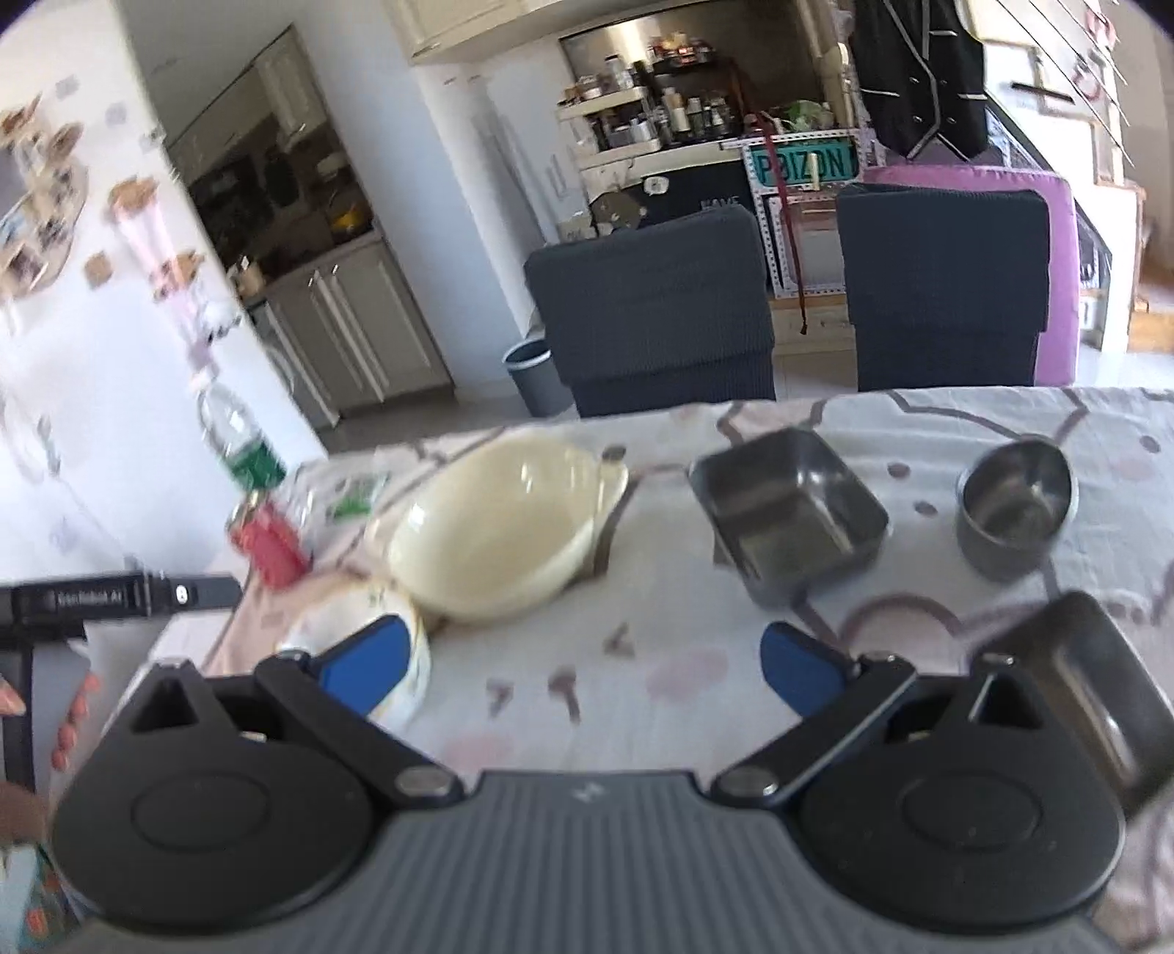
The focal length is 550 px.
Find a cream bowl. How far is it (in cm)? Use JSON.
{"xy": [503, 528], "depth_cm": 48.7}
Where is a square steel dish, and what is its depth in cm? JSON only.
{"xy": [792, 518], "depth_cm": 39.3}
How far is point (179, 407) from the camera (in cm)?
94.3
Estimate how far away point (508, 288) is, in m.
2.139
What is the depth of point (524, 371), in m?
2.055
